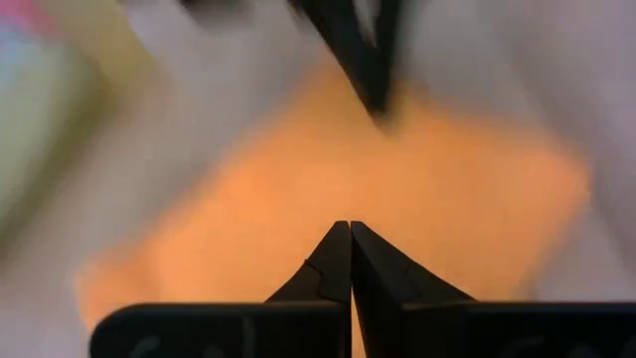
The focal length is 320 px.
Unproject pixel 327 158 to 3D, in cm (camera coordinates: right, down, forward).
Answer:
(0.4, -1.4, 18.9)

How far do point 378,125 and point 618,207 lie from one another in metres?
0.117

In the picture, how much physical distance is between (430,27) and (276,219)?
16.8 cm

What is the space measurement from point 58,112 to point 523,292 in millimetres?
317

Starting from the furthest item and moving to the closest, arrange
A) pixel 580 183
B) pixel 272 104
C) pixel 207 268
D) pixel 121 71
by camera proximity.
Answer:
pixel 121 71, pixel 272 104, pixel 207 268, pixel 580 183

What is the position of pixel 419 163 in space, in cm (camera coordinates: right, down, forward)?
(5.3, -1.0, 17.1)

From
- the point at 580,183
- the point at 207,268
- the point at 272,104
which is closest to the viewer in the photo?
the point at 580,183

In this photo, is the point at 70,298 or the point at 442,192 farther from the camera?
the point at 70,298

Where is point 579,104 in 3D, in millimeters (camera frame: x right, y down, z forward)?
(134, -40, 164)

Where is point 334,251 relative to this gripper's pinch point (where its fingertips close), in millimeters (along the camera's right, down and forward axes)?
(-7, -2, -28)

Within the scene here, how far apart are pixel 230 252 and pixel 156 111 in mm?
148

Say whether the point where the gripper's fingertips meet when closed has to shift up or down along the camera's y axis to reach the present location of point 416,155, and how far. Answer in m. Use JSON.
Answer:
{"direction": "up", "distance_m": 0.033}

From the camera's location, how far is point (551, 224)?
140 mm

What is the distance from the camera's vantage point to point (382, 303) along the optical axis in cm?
6.8

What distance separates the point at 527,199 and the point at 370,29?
108mm

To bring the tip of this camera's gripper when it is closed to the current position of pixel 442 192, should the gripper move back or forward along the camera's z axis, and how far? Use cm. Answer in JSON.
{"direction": "forward", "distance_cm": 5.1}

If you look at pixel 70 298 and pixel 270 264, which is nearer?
pixel 270 264

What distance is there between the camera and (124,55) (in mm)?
280

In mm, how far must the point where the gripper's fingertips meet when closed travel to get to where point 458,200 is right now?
74

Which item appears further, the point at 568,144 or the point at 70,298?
the point at 70,298

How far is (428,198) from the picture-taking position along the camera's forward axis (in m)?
0.161

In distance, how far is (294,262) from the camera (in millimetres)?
163

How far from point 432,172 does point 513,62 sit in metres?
0.089

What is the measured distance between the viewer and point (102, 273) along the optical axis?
0.190 metres

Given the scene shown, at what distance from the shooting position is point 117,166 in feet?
0.771

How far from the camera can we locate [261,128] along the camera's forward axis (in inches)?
8.45

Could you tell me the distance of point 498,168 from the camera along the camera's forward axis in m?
0.159
